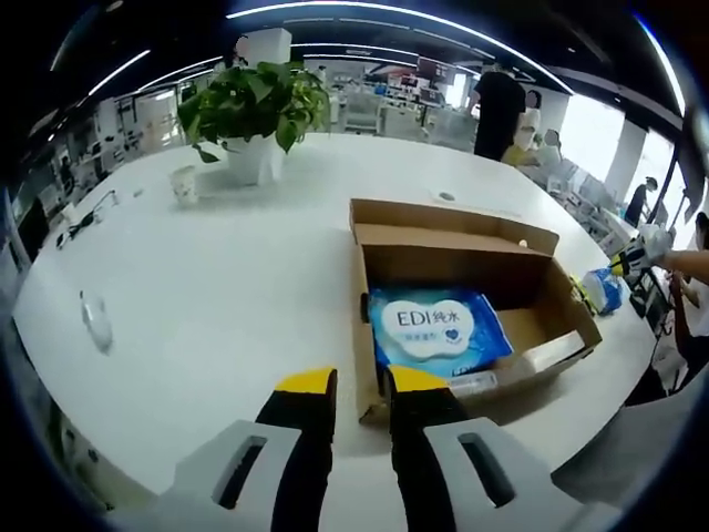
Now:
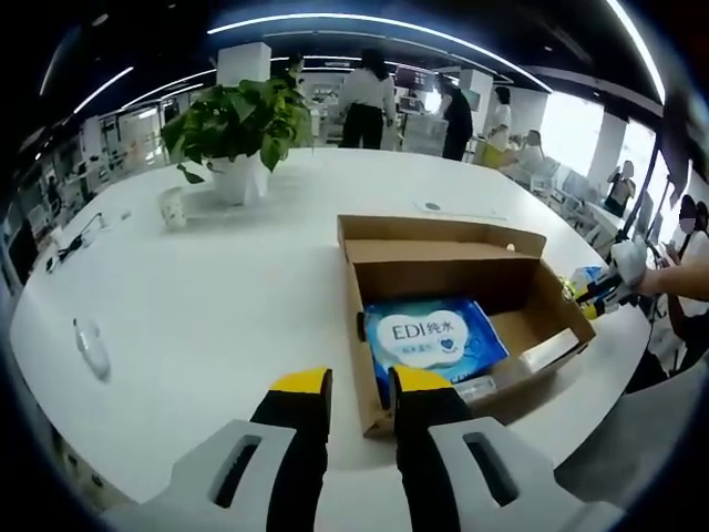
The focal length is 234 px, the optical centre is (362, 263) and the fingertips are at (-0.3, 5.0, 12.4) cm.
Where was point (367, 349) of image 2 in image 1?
[369, 332]
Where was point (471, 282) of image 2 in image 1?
[480, 274]
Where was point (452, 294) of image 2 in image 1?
[460, 284]
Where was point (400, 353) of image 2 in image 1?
[403, 339]
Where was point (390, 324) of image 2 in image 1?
[395, 309]
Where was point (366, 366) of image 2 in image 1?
[366, 351]
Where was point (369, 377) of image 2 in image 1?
[369, 363]
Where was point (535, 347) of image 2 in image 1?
[540, 346]
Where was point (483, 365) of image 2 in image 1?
[487, 359]
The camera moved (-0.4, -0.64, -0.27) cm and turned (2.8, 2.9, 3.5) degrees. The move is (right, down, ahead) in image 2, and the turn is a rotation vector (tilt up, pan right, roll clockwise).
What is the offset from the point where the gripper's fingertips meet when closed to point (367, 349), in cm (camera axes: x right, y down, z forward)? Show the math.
In image 1: (369, 332)
Lens distortion: small
Corrected for the turn = (369, 332) rotated by (-2.8, -2.9, -3.5) degrees = (362, 344)
Shift in x = 362 − 367 = -5 px, too small to triangulate
Estimated depth ≈ 16.4 cm
Right of the camera ≈ 0.3 cm
Down from the camera ≈ 6.3 cm
Offset = (right, down, depth) − fingertips = (0.3, 6.3, 16.4) − (-0.3, 5.0, 12.4) = (0.6, 1.3, 4.0) cm
Between the fingers? no
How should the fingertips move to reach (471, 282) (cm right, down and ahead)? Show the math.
In image 1: (480, 274)
Lens distortion: small
Corrected for the turn = (480, 274) rotated by (-2.8, -2.9, -3.5) degrees = (467, 278)
Shift in x = 467 − 471 = -4 px, too small to triangulate
Estimated depth ≈ 28.0 cm
Right of the camera ≈ 14.2 cm
Down from the camera ≈ 2.4 cm
Offset = (right, down, depth) − fingertips = (14.2, 2.4, 28.0) − (-0.3, 5.0, 12.4) = (14.5, -2.6, 15.6) cm
Between the fingers? no
